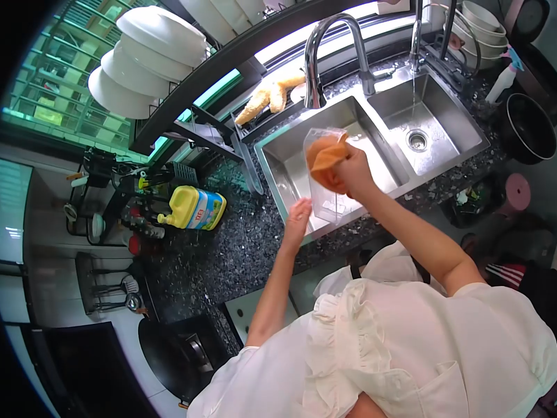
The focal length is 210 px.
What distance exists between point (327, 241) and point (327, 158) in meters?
0.34

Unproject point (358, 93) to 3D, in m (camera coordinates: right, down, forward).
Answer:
(0.278, -0.428, 0.661)

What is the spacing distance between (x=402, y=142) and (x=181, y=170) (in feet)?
2.95

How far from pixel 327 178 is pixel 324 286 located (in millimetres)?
280

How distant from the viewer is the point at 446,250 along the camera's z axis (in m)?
0.27

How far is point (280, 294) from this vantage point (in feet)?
1.51

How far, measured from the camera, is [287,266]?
1.640ft

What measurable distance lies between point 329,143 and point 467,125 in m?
0.60

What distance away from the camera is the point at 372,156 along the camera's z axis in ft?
2.63

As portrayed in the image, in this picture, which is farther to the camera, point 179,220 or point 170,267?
point 170,267

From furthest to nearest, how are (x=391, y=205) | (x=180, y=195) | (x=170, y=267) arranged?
(x=170, y=267) > (x=180, y=195) > (x=391, y=205)

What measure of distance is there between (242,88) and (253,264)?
2.162ft

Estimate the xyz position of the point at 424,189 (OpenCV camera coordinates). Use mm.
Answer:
(429, -63, 526)

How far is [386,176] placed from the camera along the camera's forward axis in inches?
30.12

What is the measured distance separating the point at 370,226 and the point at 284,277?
0.31 meters

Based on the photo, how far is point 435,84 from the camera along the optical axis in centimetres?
54.8

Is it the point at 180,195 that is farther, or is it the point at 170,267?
the point at 170,267

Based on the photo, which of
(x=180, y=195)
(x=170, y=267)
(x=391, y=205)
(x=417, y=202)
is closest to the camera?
(x=391, y=205)

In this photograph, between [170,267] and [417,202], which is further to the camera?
[170,267]

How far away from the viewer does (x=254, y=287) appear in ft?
2.46

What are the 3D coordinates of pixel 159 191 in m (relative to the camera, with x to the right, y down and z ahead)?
(-0.512, -0.077, 0.811)

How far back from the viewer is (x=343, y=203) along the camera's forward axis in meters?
0.59

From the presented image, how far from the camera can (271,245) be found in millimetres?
739
